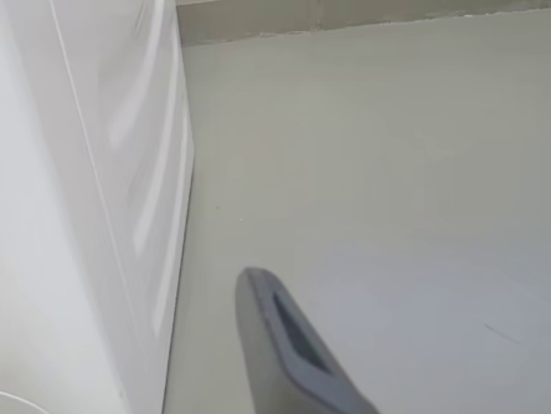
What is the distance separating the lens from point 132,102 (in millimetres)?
388

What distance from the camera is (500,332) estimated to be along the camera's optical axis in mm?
542

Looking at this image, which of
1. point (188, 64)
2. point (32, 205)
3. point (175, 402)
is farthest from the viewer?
point (188, 64)

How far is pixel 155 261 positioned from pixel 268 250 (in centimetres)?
17.4

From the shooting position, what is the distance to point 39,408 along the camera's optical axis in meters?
0.373

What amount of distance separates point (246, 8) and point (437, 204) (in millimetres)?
423

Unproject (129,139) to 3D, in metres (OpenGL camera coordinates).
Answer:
(-0.090, 0.042, -0.379)

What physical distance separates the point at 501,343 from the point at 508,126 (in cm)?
28.7

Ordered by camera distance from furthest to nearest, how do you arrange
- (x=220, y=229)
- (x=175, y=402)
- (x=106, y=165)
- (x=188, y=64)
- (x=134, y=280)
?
(x=188, y=64)
(x=220, y=229)
(x=175, y=402)
(x=134, y=280)
(x=106, y=165)

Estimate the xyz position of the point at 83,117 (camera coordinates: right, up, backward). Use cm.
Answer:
(-9.0, 4.3, -28.4)

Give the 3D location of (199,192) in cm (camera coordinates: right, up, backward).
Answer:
(-8.2, 1.6, -68.3)

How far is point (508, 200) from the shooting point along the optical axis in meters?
0.652

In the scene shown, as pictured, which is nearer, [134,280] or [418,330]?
[134,280]

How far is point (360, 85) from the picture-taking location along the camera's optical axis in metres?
0.819

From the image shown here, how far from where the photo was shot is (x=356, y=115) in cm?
77.0

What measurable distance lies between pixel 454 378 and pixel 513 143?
0.992 feet

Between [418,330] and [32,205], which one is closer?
[32,205]

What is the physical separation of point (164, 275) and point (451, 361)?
22.6 cm

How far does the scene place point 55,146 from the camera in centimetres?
24.9

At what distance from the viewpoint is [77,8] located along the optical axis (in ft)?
0.902

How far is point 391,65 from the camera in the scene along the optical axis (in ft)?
2.788

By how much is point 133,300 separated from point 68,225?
123mm

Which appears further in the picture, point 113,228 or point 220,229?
point 220,229
